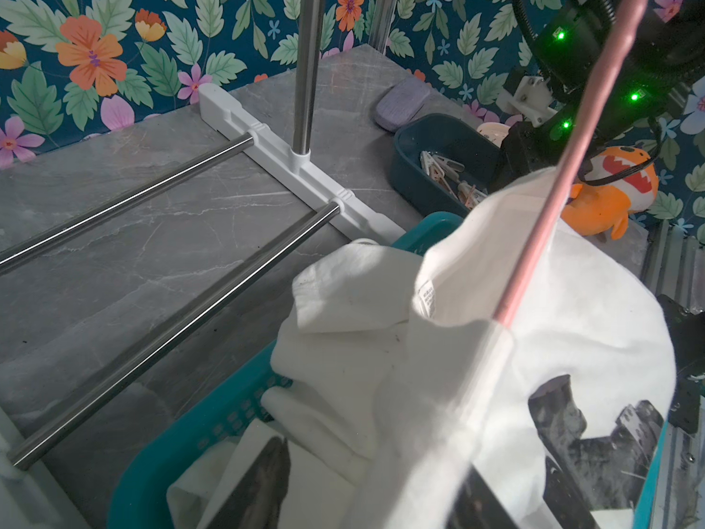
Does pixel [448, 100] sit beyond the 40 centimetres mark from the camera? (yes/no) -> Yes.
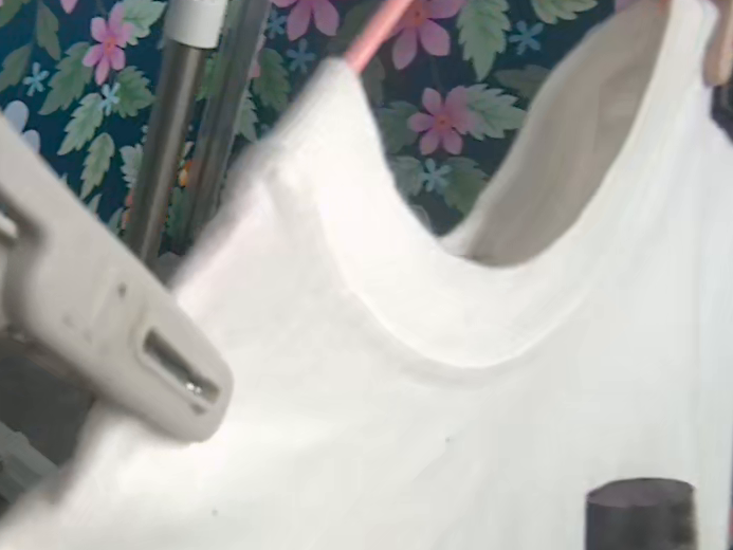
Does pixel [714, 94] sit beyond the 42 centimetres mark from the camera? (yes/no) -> No.
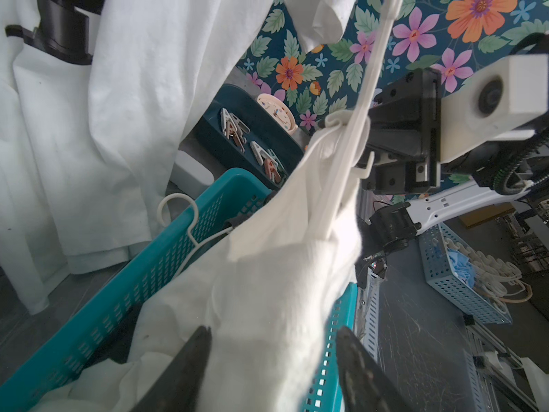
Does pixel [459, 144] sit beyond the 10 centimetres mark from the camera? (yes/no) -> Yes.
